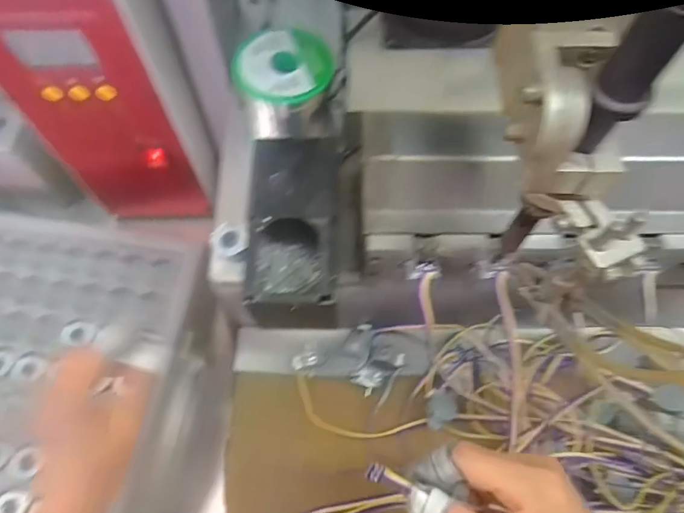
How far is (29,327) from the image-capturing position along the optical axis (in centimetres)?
45.3

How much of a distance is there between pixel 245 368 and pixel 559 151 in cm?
31.7

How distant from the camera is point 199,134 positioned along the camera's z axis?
0.43 metres

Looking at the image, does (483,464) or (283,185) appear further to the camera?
(283,185)

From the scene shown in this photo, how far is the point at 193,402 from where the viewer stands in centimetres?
49.1

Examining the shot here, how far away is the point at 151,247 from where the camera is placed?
1.625ft

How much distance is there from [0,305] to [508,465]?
1.528 ft

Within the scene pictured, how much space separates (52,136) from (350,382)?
33.0 centimetres

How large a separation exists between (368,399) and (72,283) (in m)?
0.31

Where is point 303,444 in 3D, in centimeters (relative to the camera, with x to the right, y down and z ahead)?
(-3.2, 15.5, 39.8)

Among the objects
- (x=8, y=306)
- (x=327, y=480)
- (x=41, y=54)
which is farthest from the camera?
(x=8, y=306)

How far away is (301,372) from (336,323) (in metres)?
0.05

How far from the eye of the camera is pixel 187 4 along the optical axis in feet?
1.16

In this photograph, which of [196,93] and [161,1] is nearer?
[161,1]

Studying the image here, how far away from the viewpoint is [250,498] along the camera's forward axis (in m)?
0.38

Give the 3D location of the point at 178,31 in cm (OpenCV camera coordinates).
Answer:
(-12.4, -17.1, 36.7)

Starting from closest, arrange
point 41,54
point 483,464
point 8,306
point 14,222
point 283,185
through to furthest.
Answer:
point 483,464 → point 283,185 → point 41,54 → point 8,306 → point 14,222

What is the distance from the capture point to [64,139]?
416mm

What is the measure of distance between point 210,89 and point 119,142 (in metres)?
0.10

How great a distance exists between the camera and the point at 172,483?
44.9cm

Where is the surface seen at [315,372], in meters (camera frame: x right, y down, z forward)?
(-0.023, 0.099, 0.413)

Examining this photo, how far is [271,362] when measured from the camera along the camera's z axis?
41.2cm

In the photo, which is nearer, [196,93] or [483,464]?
[483,464]
